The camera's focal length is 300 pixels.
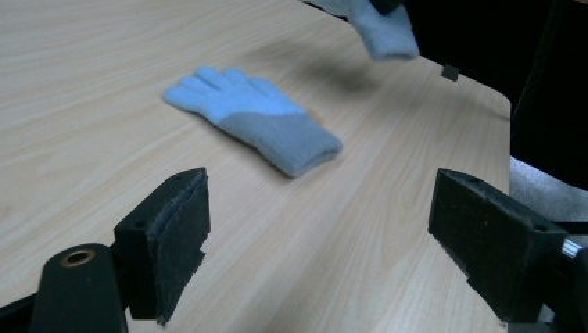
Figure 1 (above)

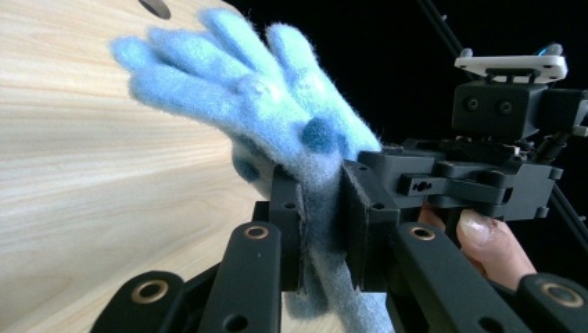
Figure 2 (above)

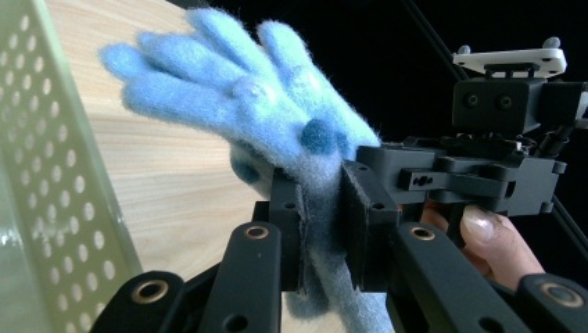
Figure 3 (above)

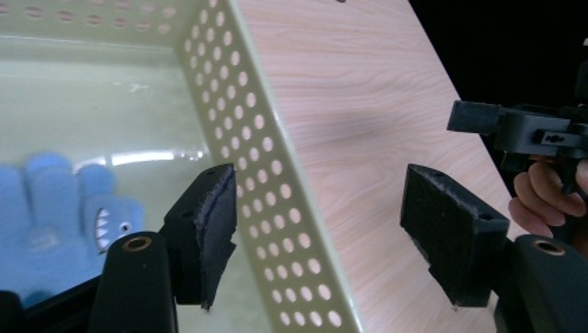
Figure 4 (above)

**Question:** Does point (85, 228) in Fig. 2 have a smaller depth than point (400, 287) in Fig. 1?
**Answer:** No

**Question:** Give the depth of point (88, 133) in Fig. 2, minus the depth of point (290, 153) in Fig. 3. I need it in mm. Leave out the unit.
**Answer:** 131

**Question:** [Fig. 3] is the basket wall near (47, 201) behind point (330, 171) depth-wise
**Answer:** Yes

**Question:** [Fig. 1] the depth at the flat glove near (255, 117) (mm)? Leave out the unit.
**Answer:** 212

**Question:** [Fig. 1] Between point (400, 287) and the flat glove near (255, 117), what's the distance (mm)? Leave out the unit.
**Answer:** 140

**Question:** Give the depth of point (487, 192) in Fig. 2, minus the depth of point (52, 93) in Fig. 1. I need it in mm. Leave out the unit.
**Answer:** -66

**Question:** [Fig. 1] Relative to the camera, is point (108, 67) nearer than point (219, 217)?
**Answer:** No

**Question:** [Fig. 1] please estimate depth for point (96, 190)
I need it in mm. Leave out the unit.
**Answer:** 159

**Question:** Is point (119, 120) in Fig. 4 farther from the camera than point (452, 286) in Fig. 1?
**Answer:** Yes

